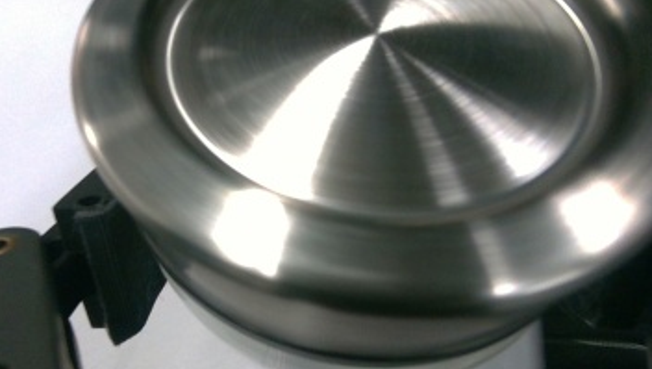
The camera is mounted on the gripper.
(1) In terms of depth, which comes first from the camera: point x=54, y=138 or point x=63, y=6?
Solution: point x=54, y=138
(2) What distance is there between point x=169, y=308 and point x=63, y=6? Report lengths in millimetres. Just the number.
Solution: 280
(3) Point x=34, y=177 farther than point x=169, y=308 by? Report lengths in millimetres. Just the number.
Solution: 34
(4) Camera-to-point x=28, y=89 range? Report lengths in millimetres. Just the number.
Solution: 277
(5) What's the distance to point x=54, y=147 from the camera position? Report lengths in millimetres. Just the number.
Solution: 253
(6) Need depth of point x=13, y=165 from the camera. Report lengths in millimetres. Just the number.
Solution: 243
